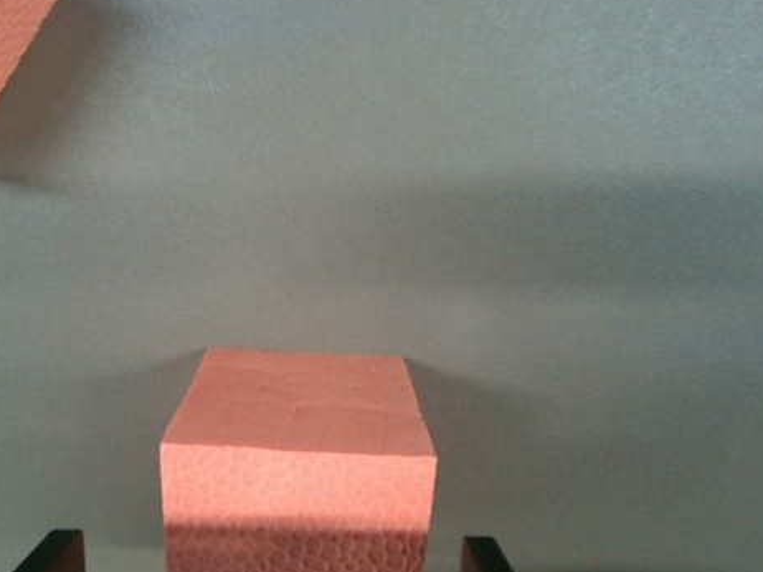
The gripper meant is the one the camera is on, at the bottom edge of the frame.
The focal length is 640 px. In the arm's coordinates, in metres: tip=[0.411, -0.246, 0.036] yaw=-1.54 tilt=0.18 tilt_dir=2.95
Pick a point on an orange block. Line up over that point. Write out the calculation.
Orange block: at (298, 519)
Where the gripper would land: (273, 568)
Error right in the image ≈ 0.008 m
Error up in the image ≈ 0.026 m
Image right, in the arm's axes = (cos(yaw), sin(yaw)) = (cos(-1.54), sin(-1.54)) = (0.031, -1.000)
Image up, in the arm's axes = (-sin(yaw), cos(yaw)) = (1.000, 0.031)
Move = error right × image right + error up × image up = 0.008 × (0.031, -1.000) + 0.026 × (1.000, 0.031) = (0.026, -0.007) m
Goal = tip + move = (0.411, -0.246) + (0.026, -0.007) = (0.437, -0.253) m
Distance to move = √(0.026² + (-0.007)²) = 0.027 m
Lined up before moving (within 0.02 m)? 0.027 ≥ 0.02, so no
